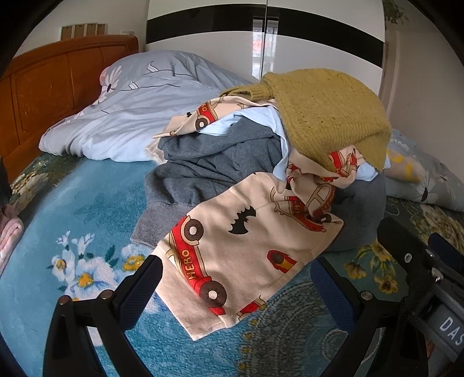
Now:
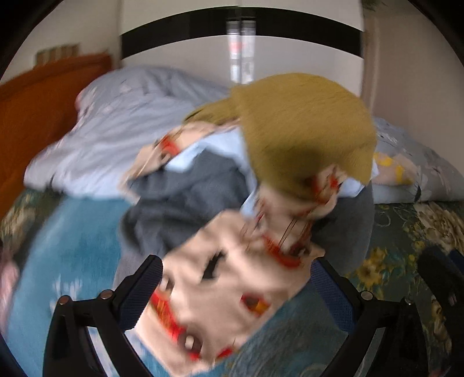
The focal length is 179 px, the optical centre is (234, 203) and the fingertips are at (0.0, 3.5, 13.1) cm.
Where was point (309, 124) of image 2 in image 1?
[336, 108]
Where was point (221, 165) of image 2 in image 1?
[256, 133]
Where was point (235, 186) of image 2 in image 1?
[268, 151]
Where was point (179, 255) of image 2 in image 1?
[210, 207]
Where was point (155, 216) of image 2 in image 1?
[185, 173]
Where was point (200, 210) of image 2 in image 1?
[233, 169]
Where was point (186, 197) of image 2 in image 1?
[219, 158]
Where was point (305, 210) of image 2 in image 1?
[329, 179]
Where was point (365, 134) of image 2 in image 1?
[382, 123]
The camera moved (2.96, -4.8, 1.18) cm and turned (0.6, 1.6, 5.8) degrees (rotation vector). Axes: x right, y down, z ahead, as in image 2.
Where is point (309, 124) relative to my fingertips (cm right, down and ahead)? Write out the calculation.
In image 1: (336, 108)
Lens distortion: too large to triangulate
Estimated depth: about 17.0 cm
Right of the camera: about 8.3 cm
Down from the camera: about -8.7 cm
Offset = (right, down, depth) - fingertips = (8.3, -8.7, 17.0) - (0.0, 3.5, 13.1) = (8.3, -12.2, 3.9) cm
Between the fingers? no
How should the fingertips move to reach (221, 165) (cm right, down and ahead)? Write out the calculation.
In image 1: (256, 133)
Lens distortion: too large to triangulate
Estimated depth: about 21.6 cm
Right of the camera = (x - centre x) * depth / focal length = (221 - 234) * 21.6 / 179 = -1.6 cm
Down from the camera = (y - centre y) * depth / focal length = (165 - 203) * 21.6 / 179 = -4.6 cm
Offset = (right, down, depth) - fingertips = (-1.6, -4.6, 21.6) - (0.0, 3.5, 13.1) = (-1.6, -8.1, 8.5) cm
Between the fingers? no
